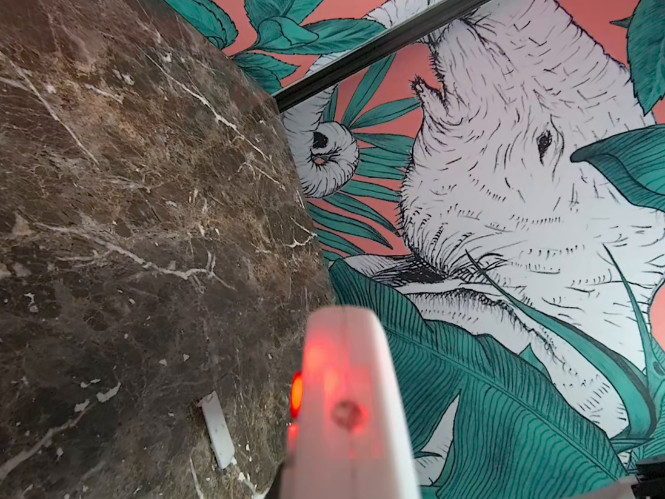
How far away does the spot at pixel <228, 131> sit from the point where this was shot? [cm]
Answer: About 61.6 centimetres.
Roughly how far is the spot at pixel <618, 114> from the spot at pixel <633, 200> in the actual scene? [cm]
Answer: About 15.2 centimetres.
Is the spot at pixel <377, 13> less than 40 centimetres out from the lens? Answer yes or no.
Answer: No.
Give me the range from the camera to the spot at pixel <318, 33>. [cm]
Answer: About 80.5 centimetres.
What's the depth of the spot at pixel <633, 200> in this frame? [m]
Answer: About 0.722 metres.
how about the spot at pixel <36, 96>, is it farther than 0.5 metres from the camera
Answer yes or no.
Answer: No.
